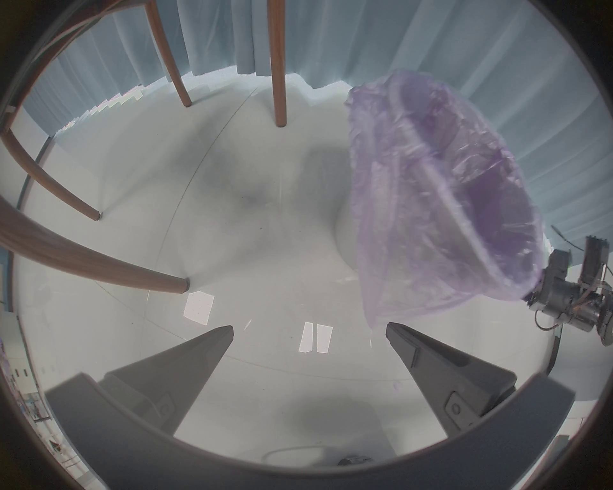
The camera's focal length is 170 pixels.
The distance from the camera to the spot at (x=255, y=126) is 35.1 centimetres.
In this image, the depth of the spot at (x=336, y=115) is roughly 38.6 centimetres.
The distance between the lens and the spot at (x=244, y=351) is 24.3 centimetres.
